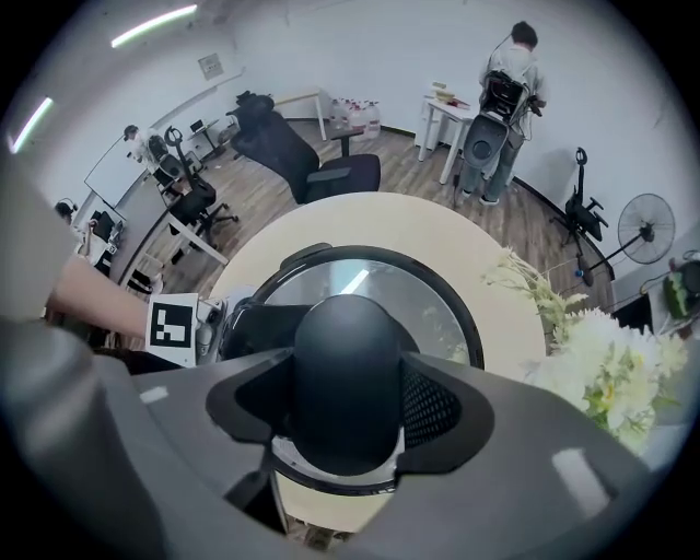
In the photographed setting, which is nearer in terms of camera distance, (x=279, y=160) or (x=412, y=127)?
(x=279, y=160)

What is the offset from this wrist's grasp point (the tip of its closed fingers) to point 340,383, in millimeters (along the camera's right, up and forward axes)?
(3, -10, -20)

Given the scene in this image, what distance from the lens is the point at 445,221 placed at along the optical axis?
472 mm

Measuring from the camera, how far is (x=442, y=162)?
5.744 feet

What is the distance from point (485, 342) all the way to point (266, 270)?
606mm

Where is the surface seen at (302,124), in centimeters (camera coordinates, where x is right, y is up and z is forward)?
(-96.9, 319.0, 272.9)

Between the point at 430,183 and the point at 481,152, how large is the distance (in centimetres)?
67.2

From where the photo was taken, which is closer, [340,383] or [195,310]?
[340,383]

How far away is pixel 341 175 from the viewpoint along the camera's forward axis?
28.89 inches

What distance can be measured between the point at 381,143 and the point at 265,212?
1.928 m

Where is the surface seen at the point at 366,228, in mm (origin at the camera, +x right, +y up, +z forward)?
(55, 137, 477)

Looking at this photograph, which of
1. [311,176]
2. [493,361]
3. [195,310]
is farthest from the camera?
[311,176]

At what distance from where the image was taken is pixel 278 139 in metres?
0.869

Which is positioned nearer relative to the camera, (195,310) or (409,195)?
(195,310)

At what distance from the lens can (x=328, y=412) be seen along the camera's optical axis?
83mm

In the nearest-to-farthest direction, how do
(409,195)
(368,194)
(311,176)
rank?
(368,194)
(311,176)
(409,195)

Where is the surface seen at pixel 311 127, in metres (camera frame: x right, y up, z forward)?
(-0.726, 2.892, 2.583)

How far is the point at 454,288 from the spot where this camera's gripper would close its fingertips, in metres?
0.395

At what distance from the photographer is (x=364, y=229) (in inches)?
18.71

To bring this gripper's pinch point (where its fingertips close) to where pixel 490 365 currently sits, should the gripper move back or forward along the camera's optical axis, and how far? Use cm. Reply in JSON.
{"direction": "forward", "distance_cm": 18.7}

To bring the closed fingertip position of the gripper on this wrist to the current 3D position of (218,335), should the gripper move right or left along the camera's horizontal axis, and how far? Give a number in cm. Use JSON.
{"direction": "left", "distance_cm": 17.6}

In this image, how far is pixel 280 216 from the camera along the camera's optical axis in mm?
1616

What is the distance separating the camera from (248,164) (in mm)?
2251

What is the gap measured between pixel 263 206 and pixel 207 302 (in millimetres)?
1918

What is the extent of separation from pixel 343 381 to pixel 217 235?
2.231 metres

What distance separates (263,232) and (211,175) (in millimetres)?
3460

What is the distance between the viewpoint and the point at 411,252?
1.432 feet
